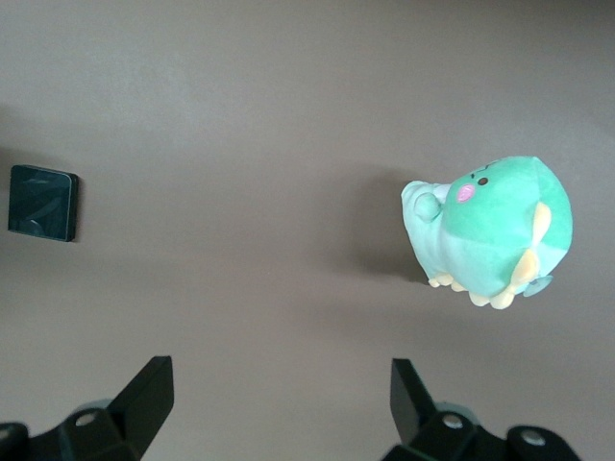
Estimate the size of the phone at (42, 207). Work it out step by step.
True span ≈ 8.2 cm
Edges: (40, 236), (45, 169)
Span in pixels = √((45 − 40)² + (236 − 169)²) = 67 px
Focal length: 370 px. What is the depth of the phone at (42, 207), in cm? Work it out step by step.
Distance = focal length × true span / span in pixels = 370 × 8.2 / 67 = 45.3 cm
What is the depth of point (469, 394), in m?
0.511
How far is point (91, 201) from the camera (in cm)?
46.0
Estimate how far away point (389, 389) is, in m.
0.508
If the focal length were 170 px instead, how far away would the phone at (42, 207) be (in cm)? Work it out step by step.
Distance = focal length × true span / span in pixels = 170 × 8.2 / 67 = 20.8 cm
